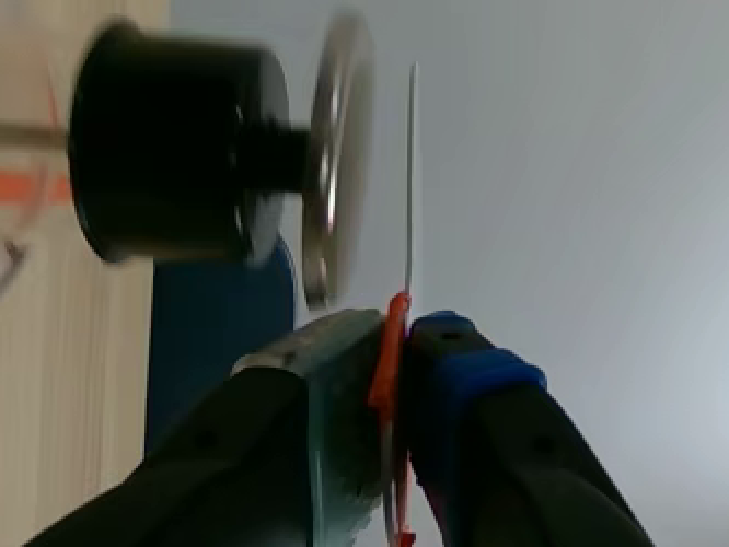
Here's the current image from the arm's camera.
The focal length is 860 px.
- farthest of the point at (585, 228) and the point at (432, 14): the point at (585, 228)
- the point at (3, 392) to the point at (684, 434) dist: 1835 millimeters
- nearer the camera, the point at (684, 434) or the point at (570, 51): the point at (570, 51)
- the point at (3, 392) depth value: 364 millimeters
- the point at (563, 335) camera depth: 1660 millimeters
